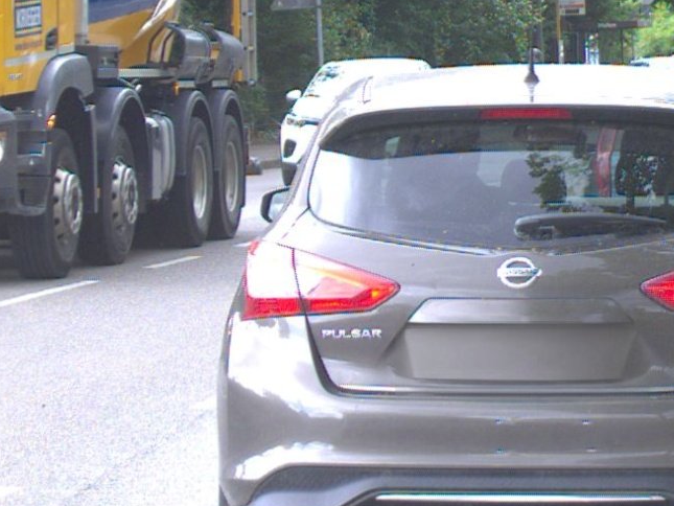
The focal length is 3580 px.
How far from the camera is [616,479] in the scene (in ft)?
30.7

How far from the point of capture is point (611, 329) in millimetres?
9445

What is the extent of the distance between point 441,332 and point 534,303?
26cm

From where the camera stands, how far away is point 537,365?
9.57 meters

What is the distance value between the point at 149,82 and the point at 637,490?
1871 centimetres

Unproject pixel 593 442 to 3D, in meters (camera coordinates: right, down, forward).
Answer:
(0.67, 0.49, 9.42)

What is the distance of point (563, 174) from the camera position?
9786 millimetres

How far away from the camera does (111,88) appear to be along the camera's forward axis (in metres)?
25.2

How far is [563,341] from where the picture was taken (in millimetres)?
9466

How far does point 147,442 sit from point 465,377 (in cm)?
524

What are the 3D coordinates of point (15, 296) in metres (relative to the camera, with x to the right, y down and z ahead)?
(-2.10, 0.28, 23.40)

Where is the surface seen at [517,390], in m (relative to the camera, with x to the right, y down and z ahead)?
(0.48, 0.36, 9.59)

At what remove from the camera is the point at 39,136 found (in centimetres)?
2431

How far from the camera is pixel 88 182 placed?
2510cm

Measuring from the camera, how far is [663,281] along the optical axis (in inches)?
373
